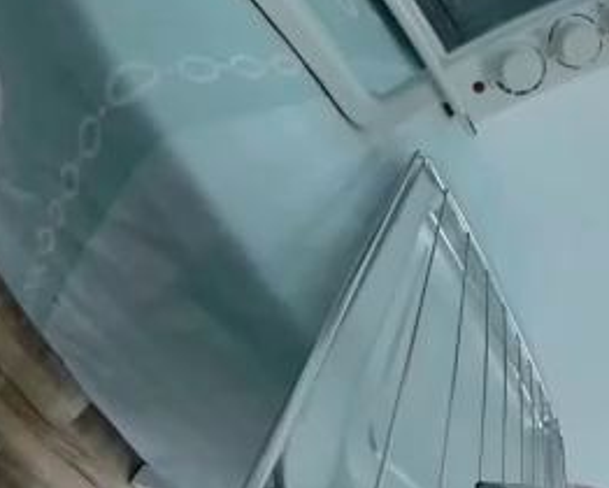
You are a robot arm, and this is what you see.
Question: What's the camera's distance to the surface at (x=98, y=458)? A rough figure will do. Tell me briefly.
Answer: 0.63m or so.

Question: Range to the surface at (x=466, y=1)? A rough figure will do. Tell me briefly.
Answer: Roughly 0.43m.

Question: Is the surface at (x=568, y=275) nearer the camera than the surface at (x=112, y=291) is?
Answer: nope

